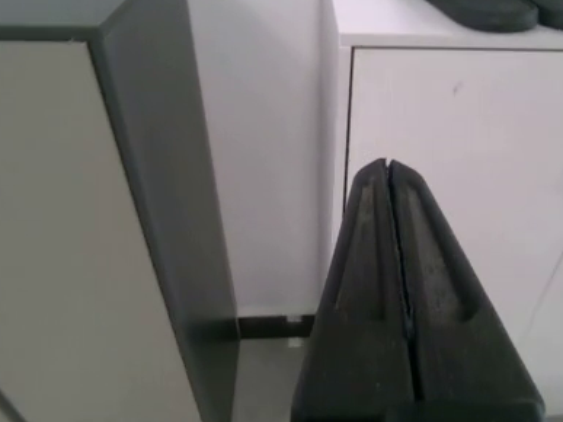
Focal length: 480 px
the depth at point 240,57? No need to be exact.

roughly 676mm

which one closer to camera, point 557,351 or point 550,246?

point 550,246

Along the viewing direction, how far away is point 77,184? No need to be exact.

roughly 436mm

